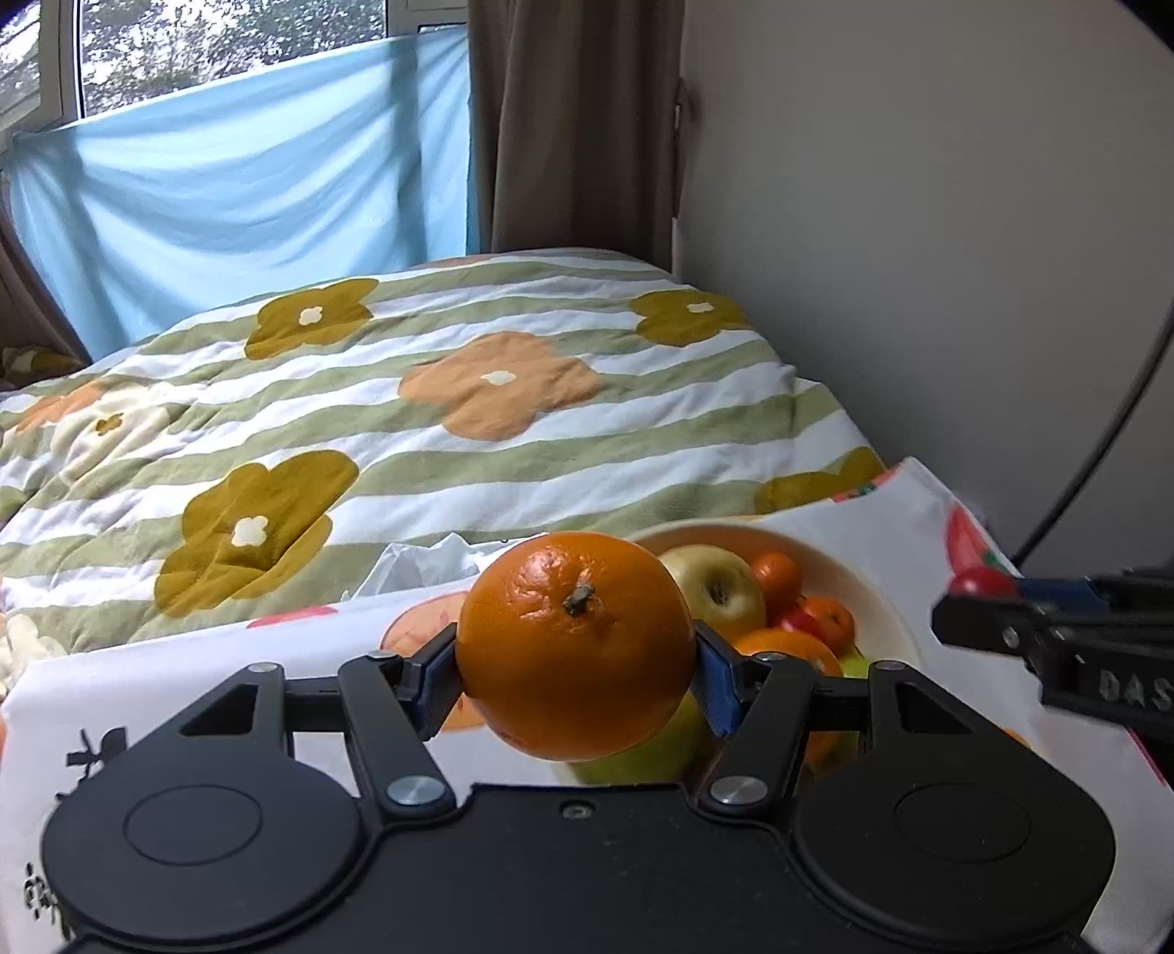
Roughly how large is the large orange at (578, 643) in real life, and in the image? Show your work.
Actual span ≈ 5.4 cm
Endpoints: (465, 689), (684, 602)
Span in the image = √((684 - 465)² + (689 - 602)²) = 236 px
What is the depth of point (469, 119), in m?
1.133
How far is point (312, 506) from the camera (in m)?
0.596
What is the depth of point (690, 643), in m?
0.123
